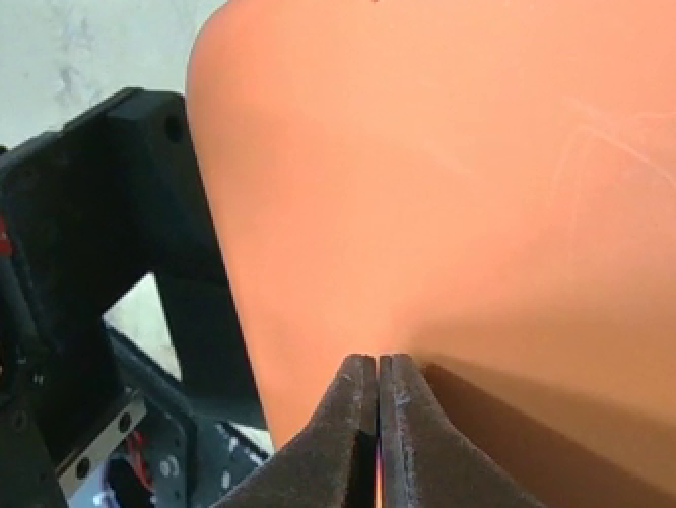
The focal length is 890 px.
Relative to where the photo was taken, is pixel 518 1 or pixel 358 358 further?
pixel 358 358

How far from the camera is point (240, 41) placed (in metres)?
0.163

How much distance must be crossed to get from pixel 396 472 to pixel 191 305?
16.6 cm

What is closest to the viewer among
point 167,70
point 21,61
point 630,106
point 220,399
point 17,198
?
point 630,106

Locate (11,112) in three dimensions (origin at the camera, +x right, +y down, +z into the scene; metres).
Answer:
(-0.253, -0.109, 0.705)

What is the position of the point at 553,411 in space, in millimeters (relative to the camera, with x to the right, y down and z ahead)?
(31, 23, 124)

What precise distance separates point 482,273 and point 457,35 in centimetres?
3.4

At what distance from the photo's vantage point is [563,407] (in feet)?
0.402

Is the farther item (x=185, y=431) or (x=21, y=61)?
(x=21, y=61)

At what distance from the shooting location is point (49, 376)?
23.8 cm

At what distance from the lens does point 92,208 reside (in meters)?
0.232

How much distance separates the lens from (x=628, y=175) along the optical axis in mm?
107

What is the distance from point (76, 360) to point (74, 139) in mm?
62

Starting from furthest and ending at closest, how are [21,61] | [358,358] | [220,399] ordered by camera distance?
[21,61] > [220,399] > [358,358]

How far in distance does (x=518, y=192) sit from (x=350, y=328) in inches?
1.90

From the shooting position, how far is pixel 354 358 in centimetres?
14.0

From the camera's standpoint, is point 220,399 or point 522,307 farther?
point 220,399

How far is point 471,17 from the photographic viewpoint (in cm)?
12.1

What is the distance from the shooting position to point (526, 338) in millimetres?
125

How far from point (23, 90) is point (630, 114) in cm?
64.0

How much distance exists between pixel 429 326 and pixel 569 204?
0.035 meters

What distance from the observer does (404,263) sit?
0.466ft

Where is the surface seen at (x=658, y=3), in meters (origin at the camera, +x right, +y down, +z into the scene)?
(0.037, -0.029, 0.099)
